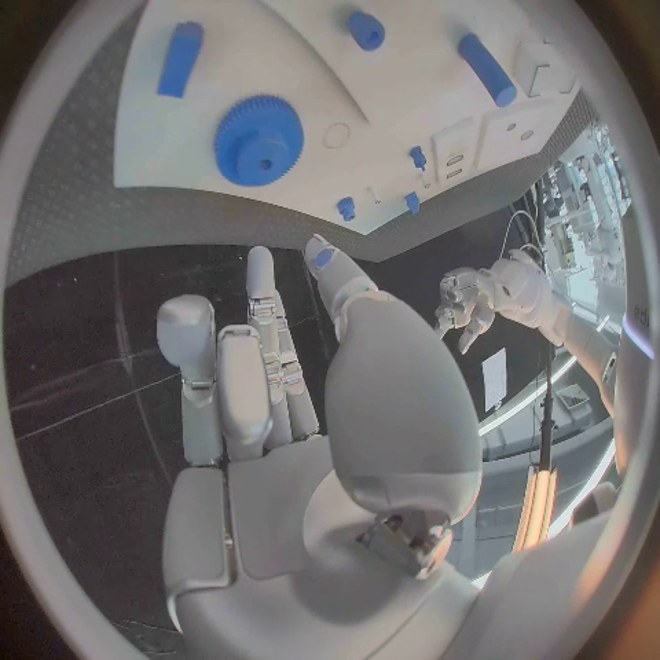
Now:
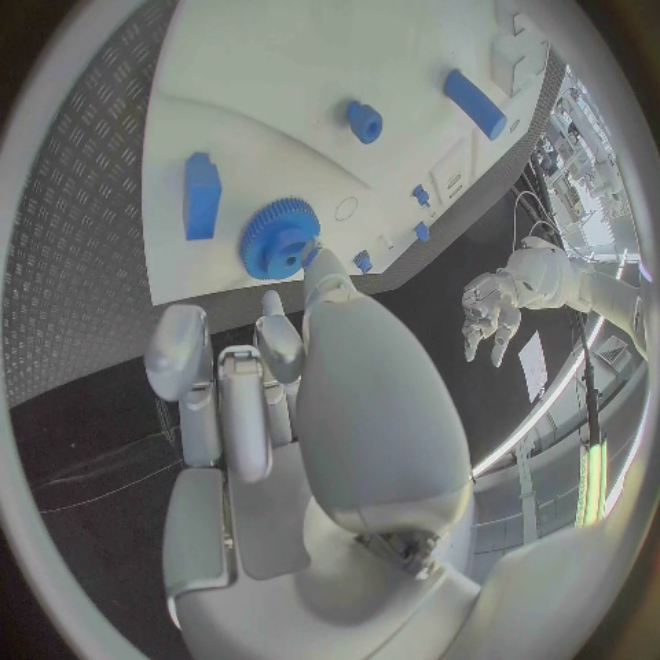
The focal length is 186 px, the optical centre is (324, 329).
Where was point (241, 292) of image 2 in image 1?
[210, 197]
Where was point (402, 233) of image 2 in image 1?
[392, 195]
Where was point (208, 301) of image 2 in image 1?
[173, 199]
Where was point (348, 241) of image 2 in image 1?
[334, 177]
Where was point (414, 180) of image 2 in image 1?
[414, 139]
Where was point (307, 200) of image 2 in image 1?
[295, 106]
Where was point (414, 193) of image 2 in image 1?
[411, 152]
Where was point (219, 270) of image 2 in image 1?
[189, 160]
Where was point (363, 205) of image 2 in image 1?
[355, 140]
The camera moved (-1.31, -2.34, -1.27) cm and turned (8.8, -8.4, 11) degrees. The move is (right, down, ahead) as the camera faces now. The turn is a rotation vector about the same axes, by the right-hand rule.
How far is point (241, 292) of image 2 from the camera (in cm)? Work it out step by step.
In image 1: (210, 197)
Lens distortion: too large to triangulate
Estimated depth ≈ 16.8 cm
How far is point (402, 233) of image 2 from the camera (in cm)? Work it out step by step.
In image 1: (392, 195)
Lens distortion: too large to triangulate
Estimated depth ≈ 26.5 cm
